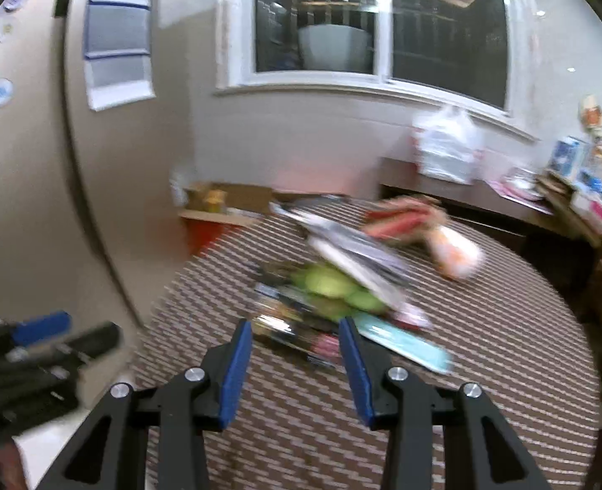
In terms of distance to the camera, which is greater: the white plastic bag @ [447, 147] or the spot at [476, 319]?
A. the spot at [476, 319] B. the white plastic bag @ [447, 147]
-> B
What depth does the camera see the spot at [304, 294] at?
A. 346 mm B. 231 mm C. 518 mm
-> B
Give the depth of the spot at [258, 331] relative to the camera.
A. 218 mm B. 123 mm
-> A
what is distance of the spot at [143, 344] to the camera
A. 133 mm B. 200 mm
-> B
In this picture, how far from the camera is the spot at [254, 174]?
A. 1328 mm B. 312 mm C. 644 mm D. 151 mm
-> A
